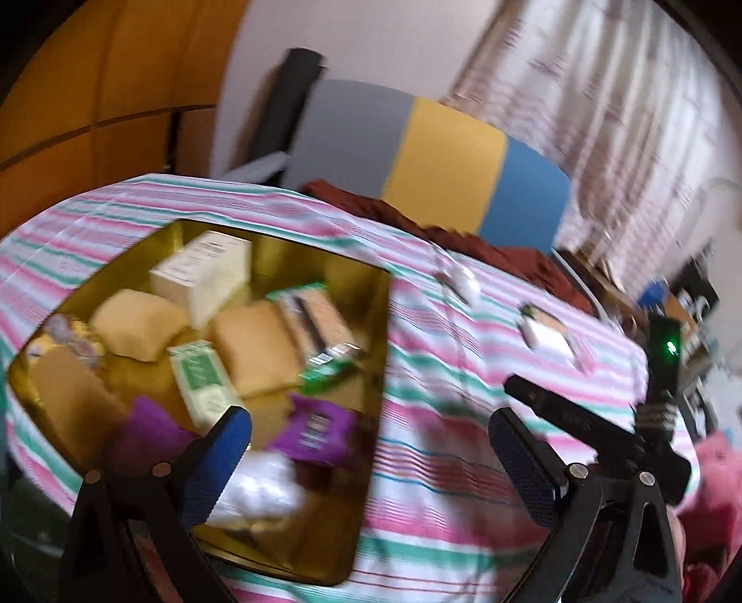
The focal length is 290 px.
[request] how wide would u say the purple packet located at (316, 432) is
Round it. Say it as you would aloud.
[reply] five centimetres
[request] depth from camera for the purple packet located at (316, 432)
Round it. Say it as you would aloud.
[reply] sixteen centimetres
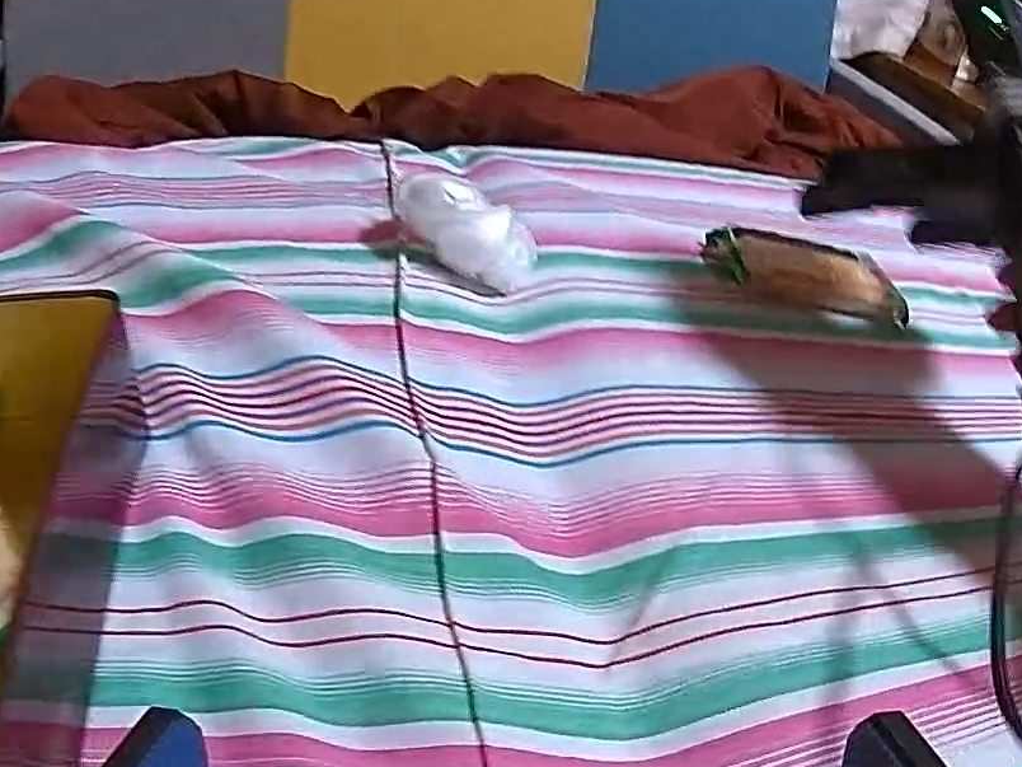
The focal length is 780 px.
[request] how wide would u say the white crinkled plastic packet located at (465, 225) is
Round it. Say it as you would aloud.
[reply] three centimetres
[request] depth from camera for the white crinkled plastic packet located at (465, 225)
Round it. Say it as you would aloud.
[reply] thirty-two centimetres
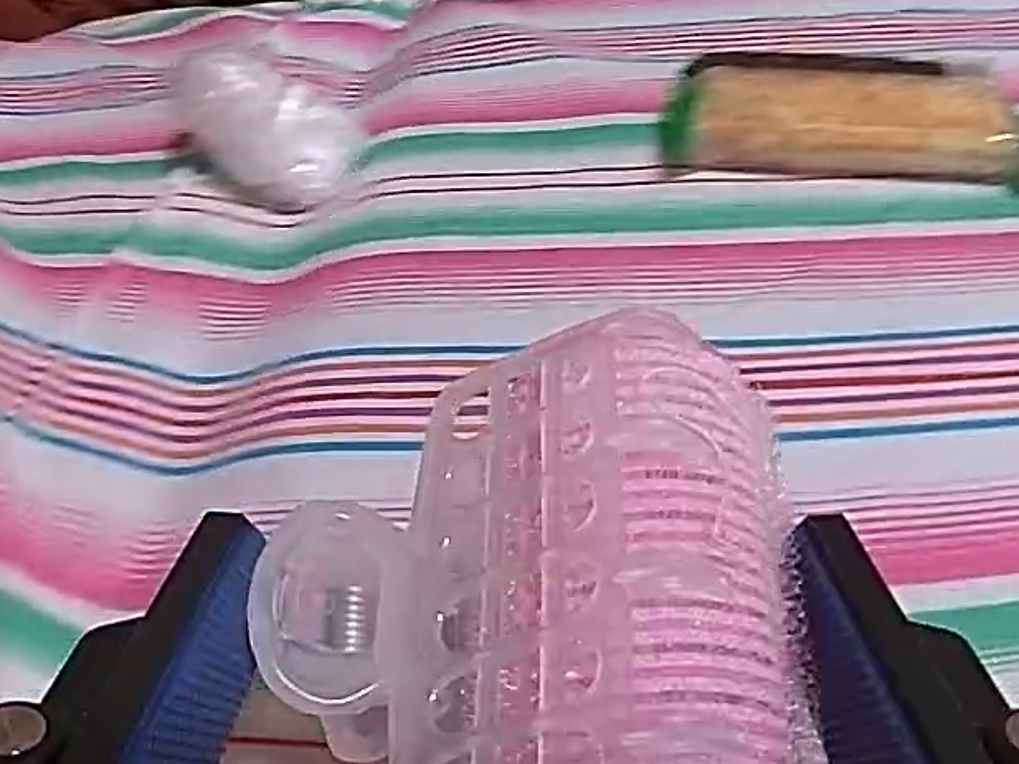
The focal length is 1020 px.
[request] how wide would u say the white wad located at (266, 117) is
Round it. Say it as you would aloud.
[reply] four centimetres
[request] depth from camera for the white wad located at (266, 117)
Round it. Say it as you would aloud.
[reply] thirty-one centimetres
